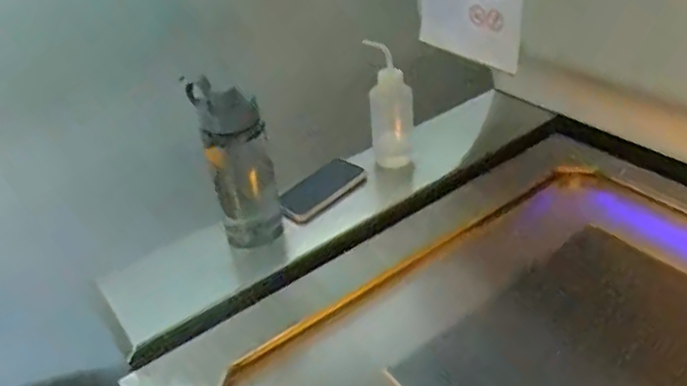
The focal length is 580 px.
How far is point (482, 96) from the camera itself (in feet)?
4.015

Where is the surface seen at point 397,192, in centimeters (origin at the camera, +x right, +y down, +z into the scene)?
(9.5, -0.1, 100.8)

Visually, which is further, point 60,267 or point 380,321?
point 60,267

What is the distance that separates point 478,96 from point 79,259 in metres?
0.893

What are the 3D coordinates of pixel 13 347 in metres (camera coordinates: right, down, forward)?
(-0.685, 0.320, 1.193)

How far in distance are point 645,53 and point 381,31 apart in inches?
17.78

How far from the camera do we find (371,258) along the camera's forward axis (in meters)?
0.872

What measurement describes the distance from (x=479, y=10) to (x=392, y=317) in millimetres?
487

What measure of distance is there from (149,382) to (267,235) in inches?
11.27

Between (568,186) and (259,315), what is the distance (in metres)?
0.593

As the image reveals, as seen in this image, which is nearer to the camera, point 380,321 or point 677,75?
point 380,321

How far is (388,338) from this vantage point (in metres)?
0.778

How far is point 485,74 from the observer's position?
120.5 cm

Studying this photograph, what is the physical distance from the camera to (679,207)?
1.026m

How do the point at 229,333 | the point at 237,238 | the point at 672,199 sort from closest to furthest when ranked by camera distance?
the point at 229,333, the point at 237,238, the point at 672,199

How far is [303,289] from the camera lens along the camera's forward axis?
0.823 metres

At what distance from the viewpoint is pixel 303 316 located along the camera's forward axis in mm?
795

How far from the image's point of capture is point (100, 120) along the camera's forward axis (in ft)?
3.094

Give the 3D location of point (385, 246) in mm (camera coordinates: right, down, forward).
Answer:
(65, 84, 890)

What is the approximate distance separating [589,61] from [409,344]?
0.551 meters

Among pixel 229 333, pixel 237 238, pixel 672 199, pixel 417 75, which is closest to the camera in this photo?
pixel 229 333

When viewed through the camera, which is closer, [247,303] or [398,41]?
[247,303]

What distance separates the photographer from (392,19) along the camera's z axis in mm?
1074
